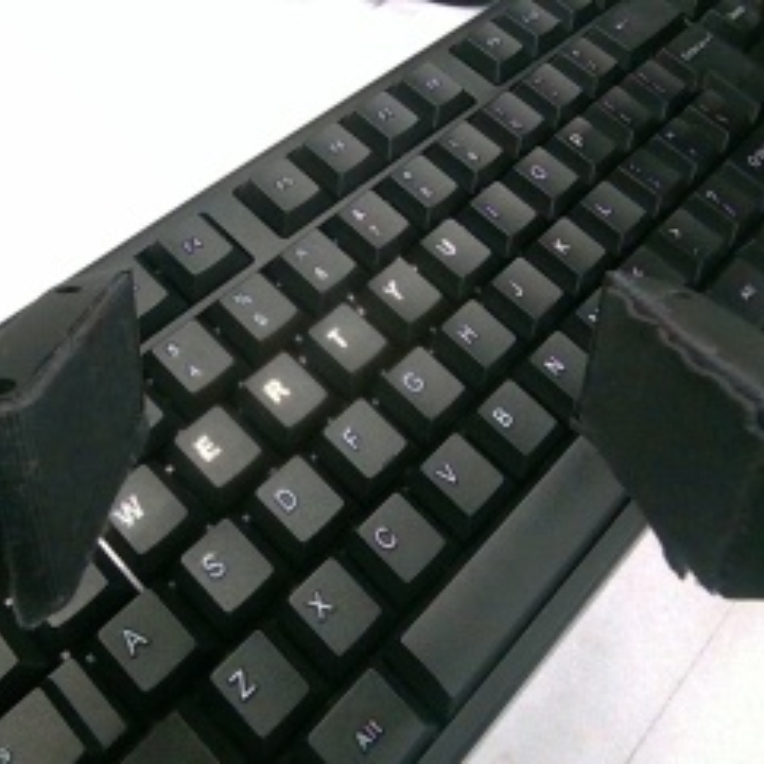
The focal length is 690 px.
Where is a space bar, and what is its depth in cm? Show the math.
Position in the image: (456, 641)
Edge pixels: (478, 549), (540, 603)
Apparent size = √((540 − 478)² + (603 − 549)²) = 82 px
Physical size ≈ 1.6 cm
Depth = focal length × physical size ÷ apparent size = 690 × 1.6 ÷ 82 = 13.5 cm
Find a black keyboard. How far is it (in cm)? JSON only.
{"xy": [377, 523], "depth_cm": 13.6}
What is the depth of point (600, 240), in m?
0.177
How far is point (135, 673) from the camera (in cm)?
11.9
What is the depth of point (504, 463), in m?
0.146
